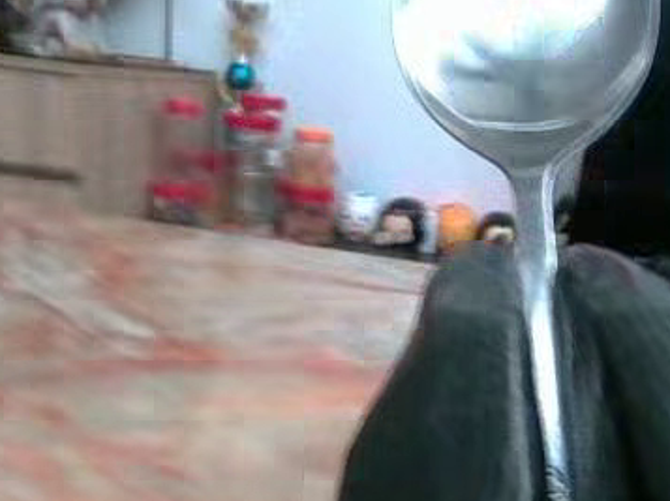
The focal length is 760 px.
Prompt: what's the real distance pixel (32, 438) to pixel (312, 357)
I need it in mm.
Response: Approximately 237mm.

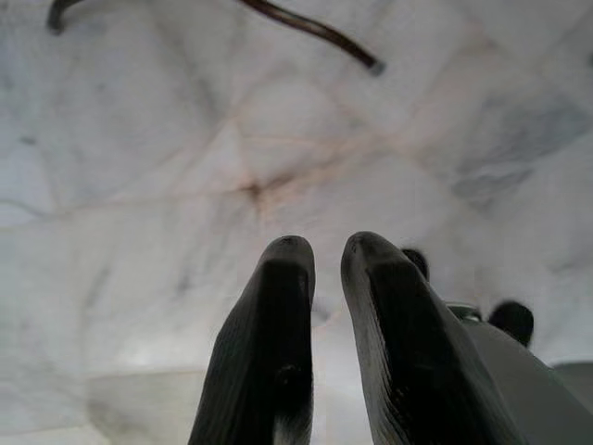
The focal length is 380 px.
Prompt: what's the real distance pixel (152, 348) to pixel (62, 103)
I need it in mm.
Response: Approximately 576mm.

